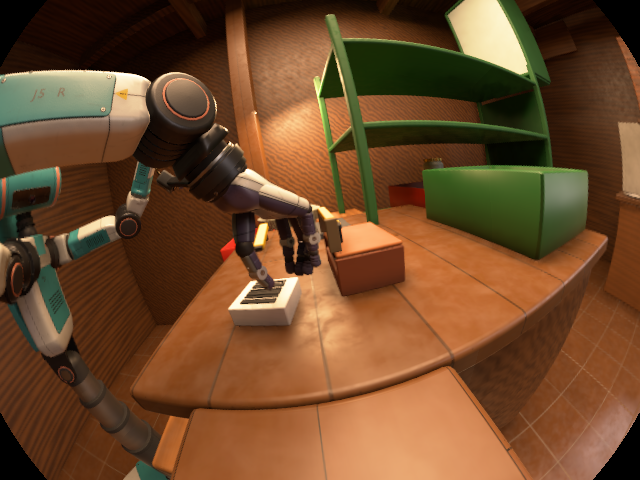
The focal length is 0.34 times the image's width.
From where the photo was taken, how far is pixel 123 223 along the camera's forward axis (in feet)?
1.626

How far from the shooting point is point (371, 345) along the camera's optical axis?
241 millimetres

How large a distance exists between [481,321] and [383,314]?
14.2 centimetres

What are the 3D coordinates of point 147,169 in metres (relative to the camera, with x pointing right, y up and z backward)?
(-0.522, 0.213, -0.495)

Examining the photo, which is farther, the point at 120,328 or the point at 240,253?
the point at 120,328

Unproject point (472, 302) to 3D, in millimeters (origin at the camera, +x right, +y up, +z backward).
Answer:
(226, -92, -261)

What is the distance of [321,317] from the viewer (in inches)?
12.55

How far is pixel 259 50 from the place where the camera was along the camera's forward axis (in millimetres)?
1378

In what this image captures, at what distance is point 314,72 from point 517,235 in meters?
1.895

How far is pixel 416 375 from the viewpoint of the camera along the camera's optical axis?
186 mm

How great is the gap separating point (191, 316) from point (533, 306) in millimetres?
593

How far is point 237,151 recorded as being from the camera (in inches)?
7.02

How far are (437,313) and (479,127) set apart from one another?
94.7cm

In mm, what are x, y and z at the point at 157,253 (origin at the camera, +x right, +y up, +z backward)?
(-1613, -134, -1756)

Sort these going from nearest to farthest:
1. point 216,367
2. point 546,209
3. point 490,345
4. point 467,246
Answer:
1. point 490,345
2. point 216,367
3. point 546,209
4. point 467,246

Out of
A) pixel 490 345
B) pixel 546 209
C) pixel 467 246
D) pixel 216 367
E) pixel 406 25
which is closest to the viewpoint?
pixel 490 345

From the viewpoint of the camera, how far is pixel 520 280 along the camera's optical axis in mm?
261

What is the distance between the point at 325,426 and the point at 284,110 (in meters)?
1.904

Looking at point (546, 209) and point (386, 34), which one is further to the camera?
point (386, 34)

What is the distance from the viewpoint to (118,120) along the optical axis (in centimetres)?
8.5

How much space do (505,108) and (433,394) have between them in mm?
1950

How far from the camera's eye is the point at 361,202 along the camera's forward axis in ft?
6.013

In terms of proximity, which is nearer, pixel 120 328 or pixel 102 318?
pixel 102 318
